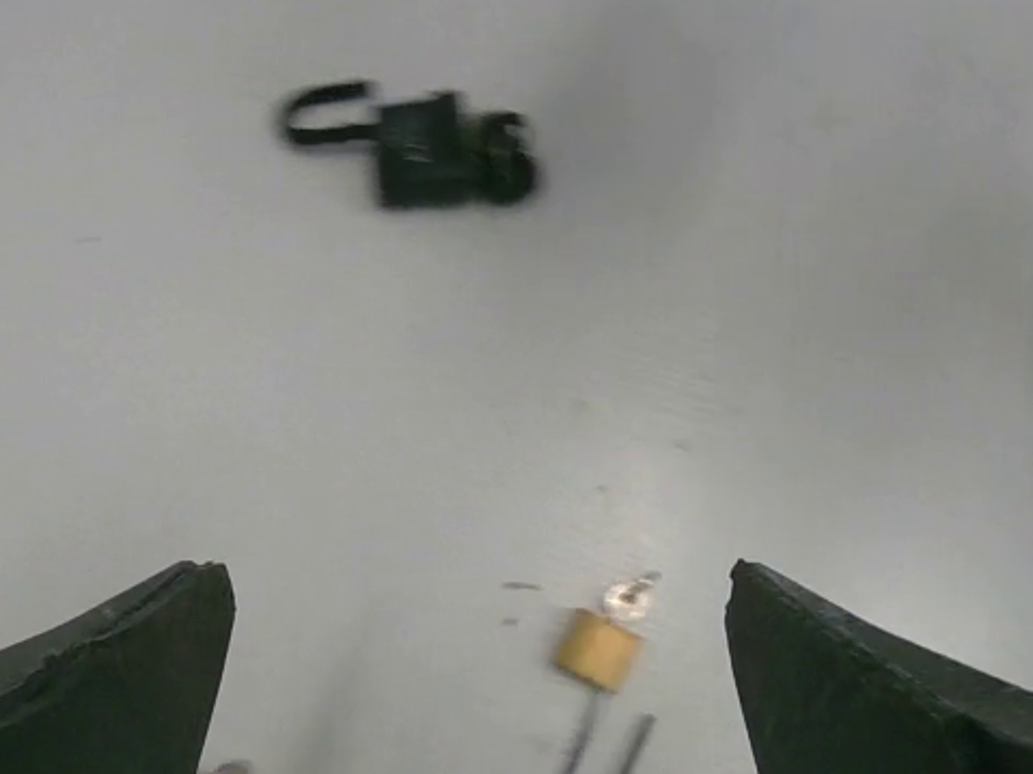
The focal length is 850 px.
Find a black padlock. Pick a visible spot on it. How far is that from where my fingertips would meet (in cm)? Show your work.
Where the fingertips would meet: pixel (473, 581), depth: about 14.9 cm
Black padlock: pixel (441, 158), depth: about 41.1 cm
Ahead = object depth - fingertip depth = 41.1 - 14.9 = 26.2 cm
Right of the fingertips: about -1.6 cm
Down from the fingertips: about -17.4 cm
Distance = sqrt(ahead^2 + right^2 + down^2) = sqrt(26.2^2 + (-1.6)^2 + (-17.4)^2) = 31.5 cm
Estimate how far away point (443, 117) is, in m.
0.42
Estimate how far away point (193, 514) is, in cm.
39.2
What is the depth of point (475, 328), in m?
0.41
